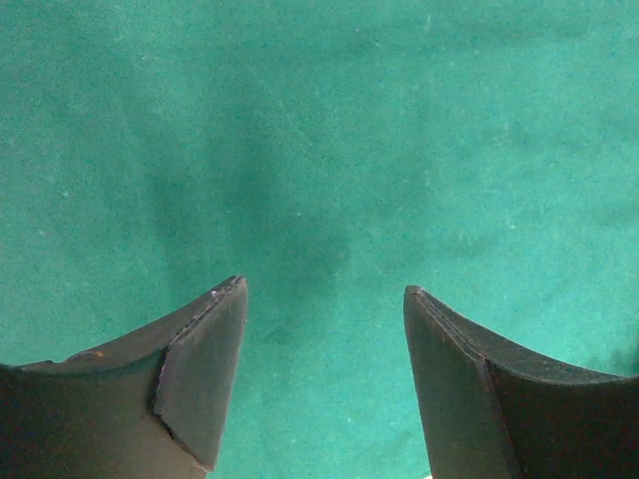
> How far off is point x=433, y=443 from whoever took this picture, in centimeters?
10.8 centimeters
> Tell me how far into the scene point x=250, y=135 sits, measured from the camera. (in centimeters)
15.9 centimeters
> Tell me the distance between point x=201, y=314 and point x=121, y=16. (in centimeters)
11.3 centimeters
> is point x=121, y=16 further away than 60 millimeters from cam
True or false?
true
